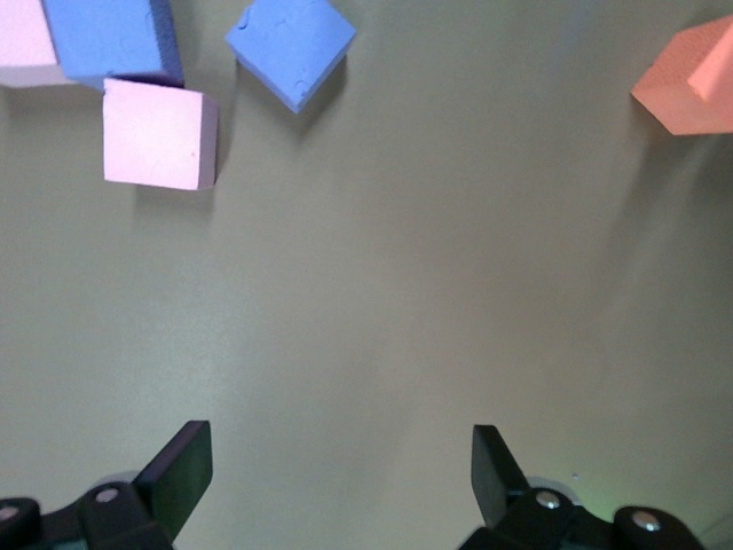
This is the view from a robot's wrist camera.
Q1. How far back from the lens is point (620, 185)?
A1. 40.7 cm

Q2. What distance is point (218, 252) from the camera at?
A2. 37.2 cm

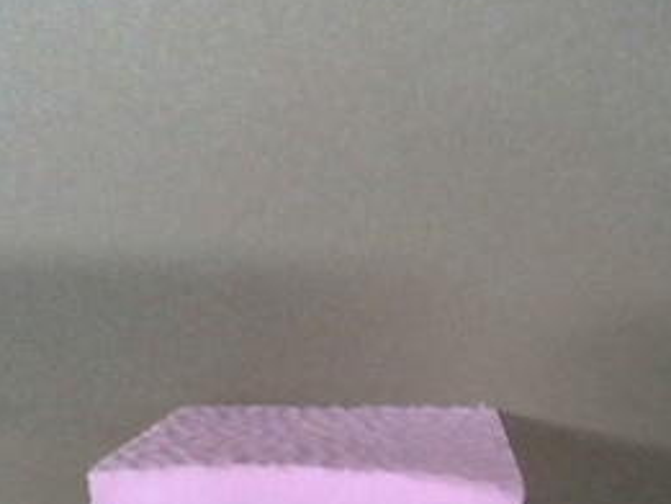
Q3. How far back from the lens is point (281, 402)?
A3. 19.1 cm

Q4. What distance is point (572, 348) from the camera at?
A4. 18.2 cm

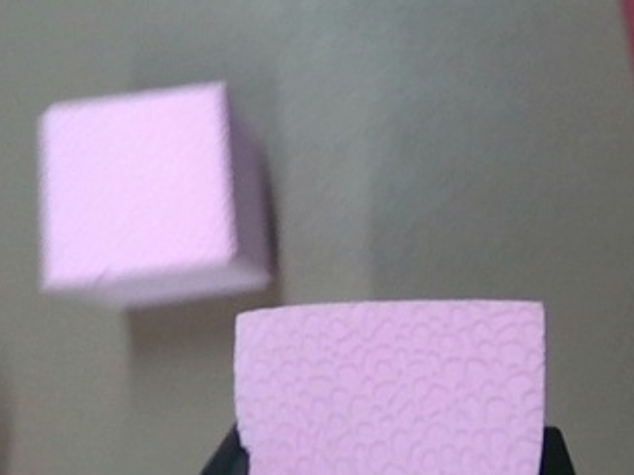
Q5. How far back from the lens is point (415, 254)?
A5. 30.5 cm

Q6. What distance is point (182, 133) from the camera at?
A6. 26.2 cm

